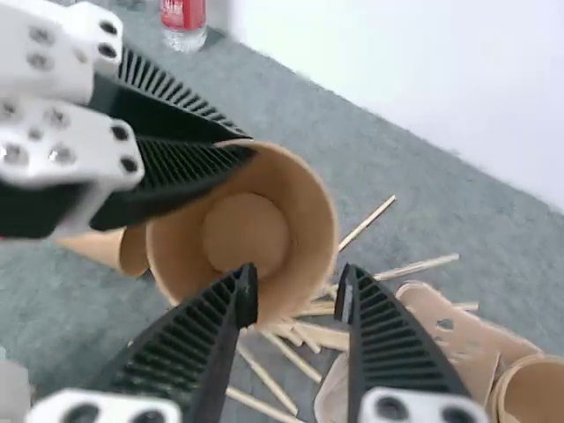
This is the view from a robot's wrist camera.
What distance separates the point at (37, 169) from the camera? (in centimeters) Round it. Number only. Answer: 9
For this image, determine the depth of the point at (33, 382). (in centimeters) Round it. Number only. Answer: 32
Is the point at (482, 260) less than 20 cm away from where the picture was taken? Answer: No
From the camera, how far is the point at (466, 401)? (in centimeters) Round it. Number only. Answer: 8
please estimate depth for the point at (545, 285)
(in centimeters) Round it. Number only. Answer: 44
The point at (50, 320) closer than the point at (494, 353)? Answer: No
